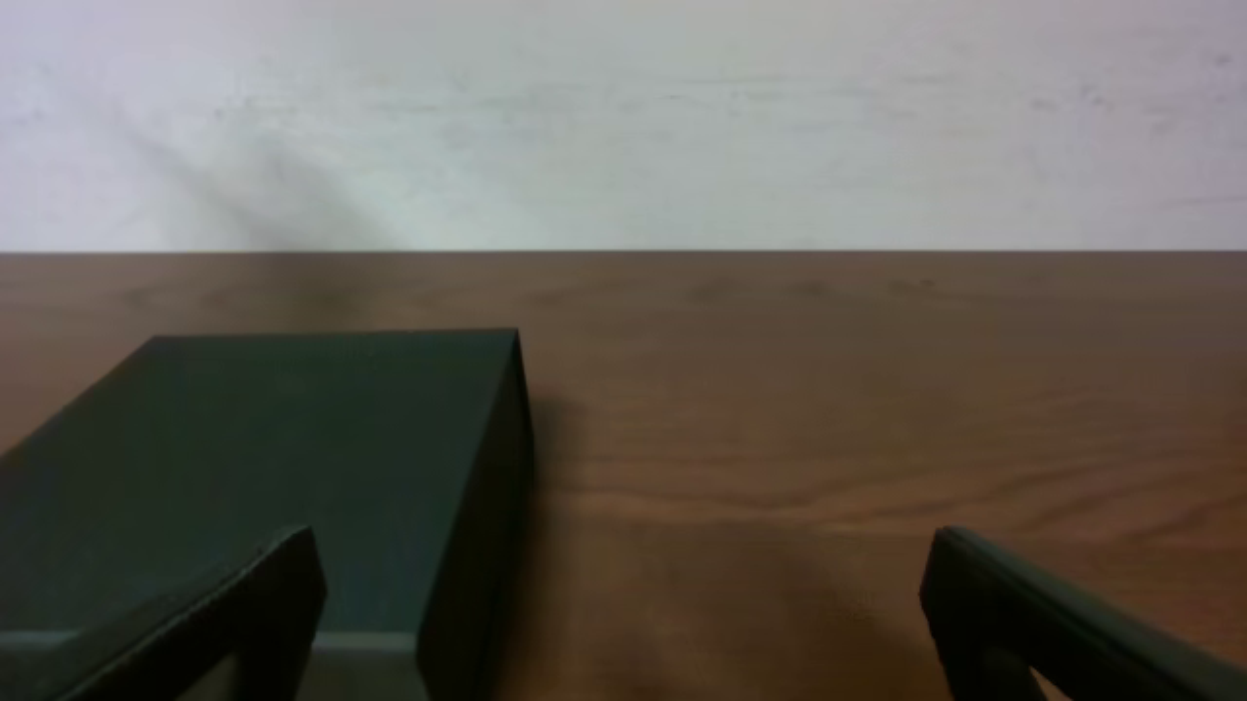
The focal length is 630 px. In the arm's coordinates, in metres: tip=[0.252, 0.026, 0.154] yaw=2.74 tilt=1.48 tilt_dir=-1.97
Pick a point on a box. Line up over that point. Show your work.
Box: at (293, 448)
Going straight down, the gripper lands: below the picture
Offset right in the picture: about -0.140 m
Offset up in the picture: about 0.137 m
Picture right, in the arm's axes = (cos(yaw), sin(yaw)) = (cos(2.74), sin(2.74)) = (-0.920, 0.391)
Picture up, in the arm's axes = (-sin(yaw), cos(yaw)) = (-0.391, -0.920)
Move = offset right * picture right + offset up * picture up = -0.140 * (-0.920, 0.391) + 0.137 * (-0.391, -0.920) = (0.075, -0.181) m
Goal = tip + move = (0.252, 0.026) + (0.075, -0.181) = (0.327, -0.155) m
Distance to move = sqrt(0.075^2 + (-0.181)^2) = 0.196 m
Lined up to begin with (within 0.02 m)? 0.196 >= 0.02, so no
